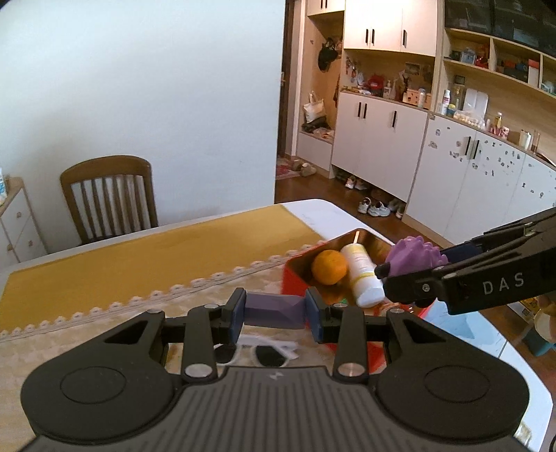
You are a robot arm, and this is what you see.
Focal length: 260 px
- what is distance between point (235, 83) and point (92, 167)
I need it in centimetres. Roughly is fine. Number only.
= 72
- Length of the straight line joining point (383, 139) and point (253, 150)? I need it in centimetres. Roughly is fine. Number only.
= 133
- Under 94cm from the camera, point (253, 150)? Return a boolean.
= false
- From the camera's viewpoint, is point (92, 167) closer in than point (383, 139)? Return a boolean.
= true
